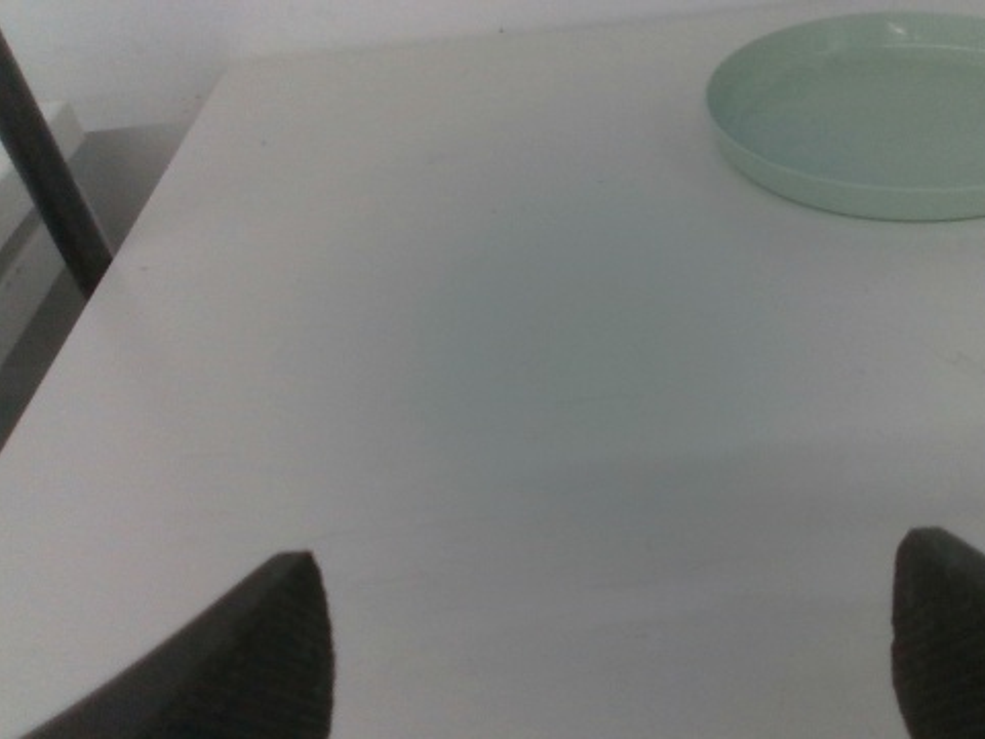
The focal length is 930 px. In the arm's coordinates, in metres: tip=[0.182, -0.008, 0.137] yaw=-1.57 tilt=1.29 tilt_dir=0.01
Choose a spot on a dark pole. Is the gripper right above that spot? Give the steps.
Dark pole: at (25, 142)
Going straight down, the gripper lands: below the picture
Gap right in the picture ≈ -0.233 m
Gap up in the picture ≈ 0.290 m
Picture right, in the arm's axes = (cos(yaw), sin(yaw)) = (cos(-1.57), sin(-1.57)) = (0.001, -1.000)
Picture up, in the arm's axes = (-sin(yaw), cos(yaw)) = (1.000, 0.001)
Move = gap right · picture right + gap up · picture up = -0.233 · (0.001, -1.000) + 0.290 · (1.000, 0.001) = (0.290, 0.233) m
New position = tip + move = (0.182, -0.008) + (0.290, 0.233) = (0.472, 0.225) m
Distance to move = √(0.290² + 0.233²) = 0.372 m
Lined up (within 0.02 m)? 0.372 ≥ 0.02, so no
